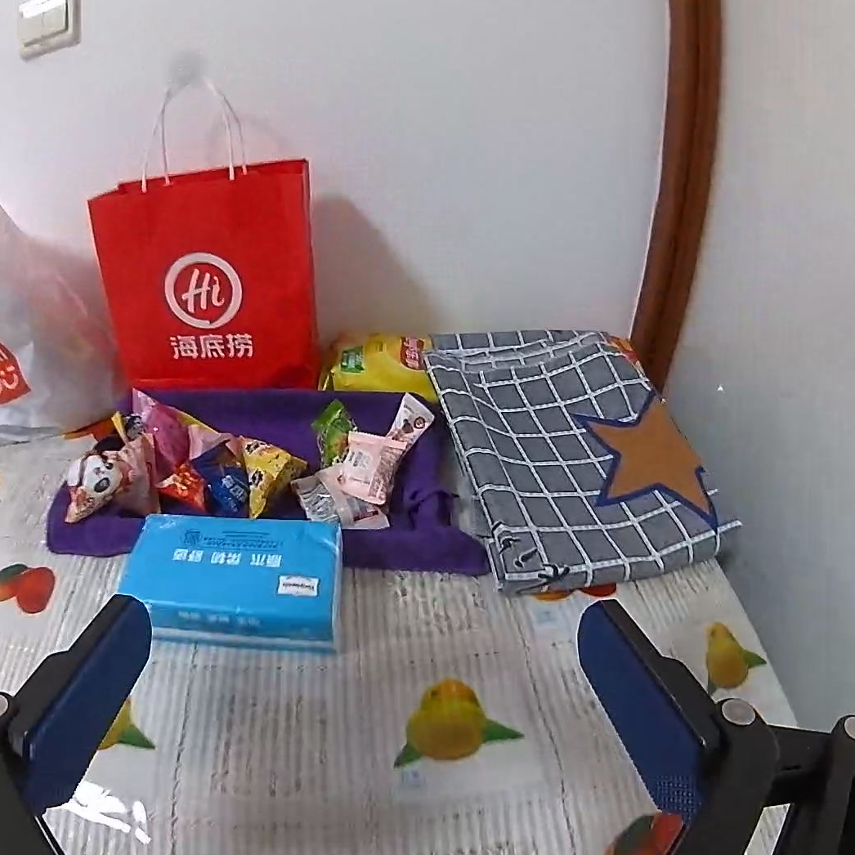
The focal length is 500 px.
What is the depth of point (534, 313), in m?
0.65
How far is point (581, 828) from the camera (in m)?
0.23
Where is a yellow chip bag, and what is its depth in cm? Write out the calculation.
Position in the image: (270, 466)
Edge pixels: (248, 478), (303, 471)
Apparent size = √((303 − 248)² + (478 − 471)²) = 55 px
Actual size ≈ 5.0 cm
Depth = focal length × actual size / apparent size = 500 × 5.0 / 55 = 45.5 cm
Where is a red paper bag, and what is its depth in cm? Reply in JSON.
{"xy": [207, 260], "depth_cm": 46.1}
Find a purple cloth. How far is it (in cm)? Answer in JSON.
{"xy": [420, 540], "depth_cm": 39.0}
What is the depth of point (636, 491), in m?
0.44
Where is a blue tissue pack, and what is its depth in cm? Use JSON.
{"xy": [261, 584], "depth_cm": 32.1}
